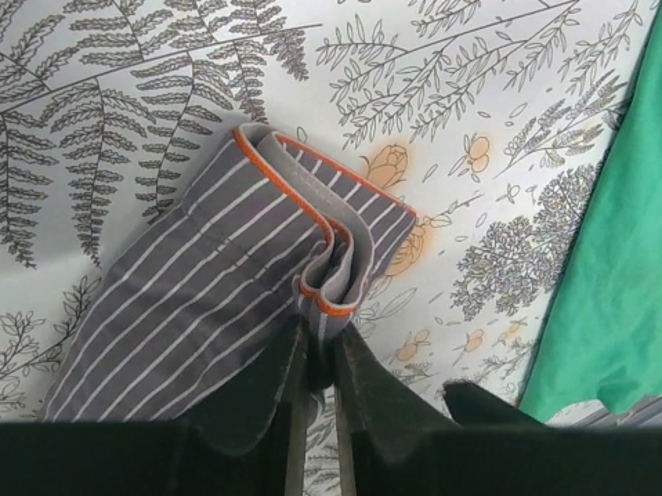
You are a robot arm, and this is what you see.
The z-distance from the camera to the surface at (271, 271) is 15 centimeters.
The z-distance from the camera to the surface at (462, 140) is 21 centimeters.
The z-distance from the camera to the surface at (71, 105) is 14 centimeters.
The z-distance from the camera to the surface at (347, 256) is 14 centimeters.
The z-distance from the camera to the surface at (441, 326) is 27 centimeters.
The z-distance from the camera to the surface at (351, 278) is 14 centimeters.
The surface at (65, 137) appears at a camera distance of 14 centimeters.
